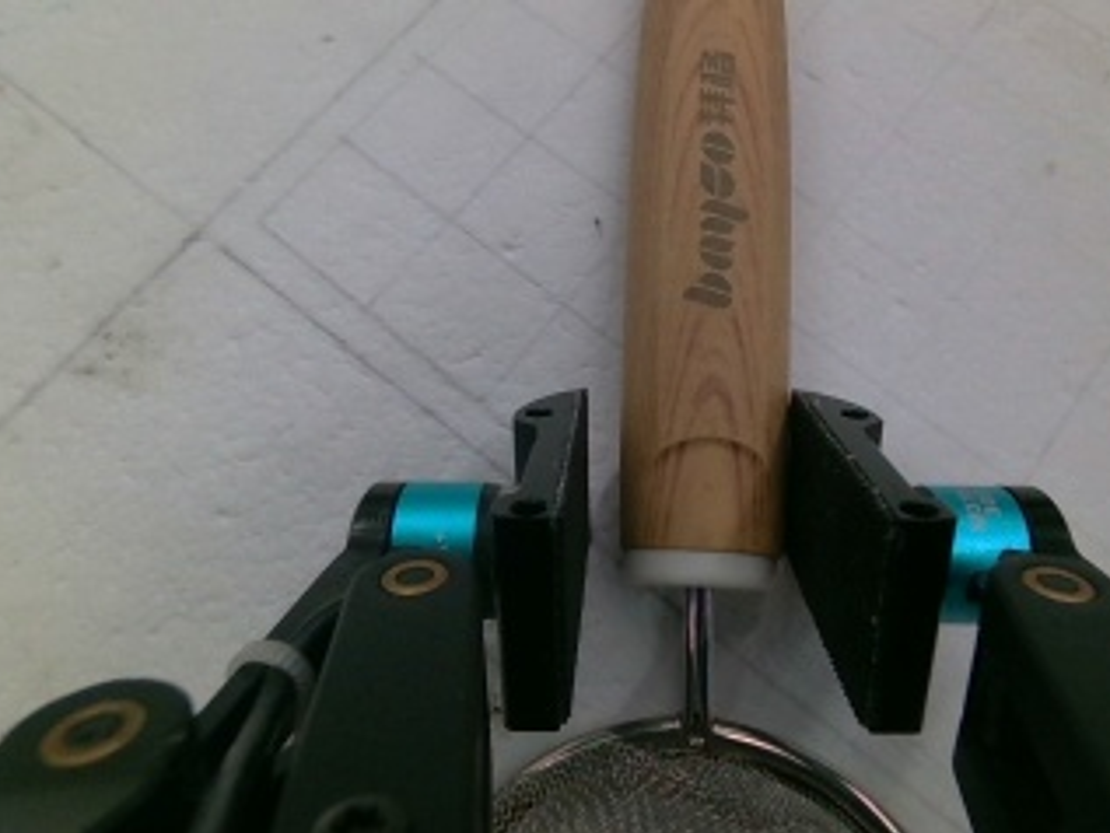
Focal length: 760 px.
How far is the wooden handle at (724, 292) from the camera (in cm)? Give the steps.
True span: about 2.2 cm
Edges: (630, 289), (787, 294)
Span in pixels = sqrt((787 - 630)^2 + (294 - 289)^2) = 157 px
Distance from the camera = focal length * true span / span in pixels = 760 * 2.2 / 157 = 10.6 cm
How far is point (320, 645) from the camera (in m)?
0.069
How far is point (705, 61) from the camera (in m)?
0.113
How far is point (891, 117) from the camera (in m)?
0.131
